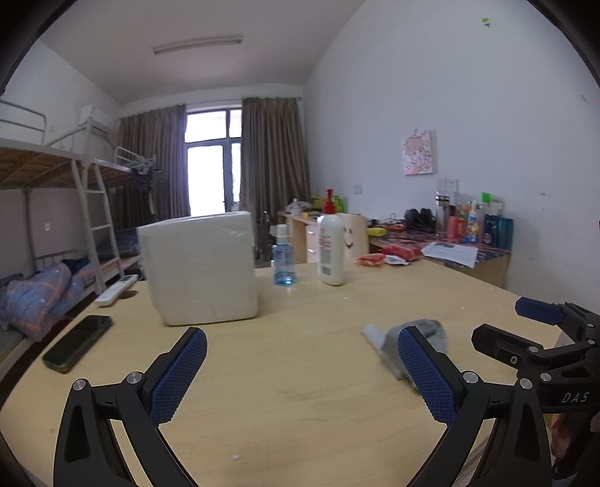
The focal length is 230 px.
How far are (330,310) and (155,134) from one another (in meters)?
4.08

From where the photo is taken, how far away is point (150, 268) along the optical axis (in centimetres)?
28.5

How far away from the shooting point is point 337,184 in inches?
104.53

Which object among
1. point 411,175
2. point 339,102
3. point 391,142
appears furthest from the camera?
point 339,102

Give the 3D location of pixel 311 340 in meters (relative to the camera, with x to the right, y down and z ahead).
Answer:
(0.012, 0.104, 0.291)

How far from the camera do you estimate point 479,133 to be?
794 millimetres

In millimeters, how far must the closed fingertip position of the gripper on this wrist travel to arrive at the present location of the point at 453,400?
92

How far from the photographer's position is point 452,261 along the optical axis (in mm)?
622

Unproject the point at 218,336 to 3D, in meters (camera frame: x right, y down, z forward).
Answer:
(-0.118, 0.107, 0.301)

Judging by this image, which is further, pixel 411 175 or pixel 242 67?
pixel 242 67

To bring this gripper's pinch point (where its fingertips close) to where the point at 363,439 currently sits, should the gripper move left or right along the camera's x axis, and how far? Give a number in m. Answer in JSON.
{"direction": "right", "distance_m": 0.049}

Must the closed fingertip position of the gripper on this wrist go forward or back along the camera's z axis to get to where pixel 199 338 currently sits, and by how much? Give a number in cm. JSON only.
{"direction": "back", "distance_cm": 3.2}

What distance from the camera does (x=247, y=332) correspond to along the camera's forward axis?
12.34 inches

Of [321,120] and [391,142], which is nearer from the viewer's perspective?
[391,142]

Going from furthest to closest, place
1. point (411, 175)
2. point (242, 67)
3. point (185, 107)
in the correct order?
1. point (185, 107)
2. point (242, 67)
3. point (411, 175)

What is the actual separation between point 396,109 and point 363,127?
0.53 m

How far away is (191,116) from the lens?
3.06 metres

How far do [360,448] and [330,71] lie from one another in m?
3.35

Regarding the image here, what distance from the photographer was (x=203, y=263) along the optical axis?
1.007ft

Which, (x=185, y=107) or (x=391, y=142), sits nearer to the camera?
(x=391, y=142)

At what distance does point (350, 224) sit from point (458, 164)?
2.445 feet

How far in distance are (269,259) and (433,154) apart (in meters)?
2.72

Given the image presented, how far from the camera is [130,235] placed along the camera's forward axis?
2.66m

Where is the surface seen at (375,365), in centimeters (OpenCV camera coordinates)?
(8.3, 11.7, 23.3)

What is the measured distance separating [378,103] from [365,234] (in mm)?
1389

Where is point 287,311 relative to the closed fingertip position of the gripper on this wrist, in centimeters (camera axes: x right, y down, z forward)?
(-2.4, 4.9, 24.8)

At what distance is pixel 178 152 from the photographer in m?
3.03
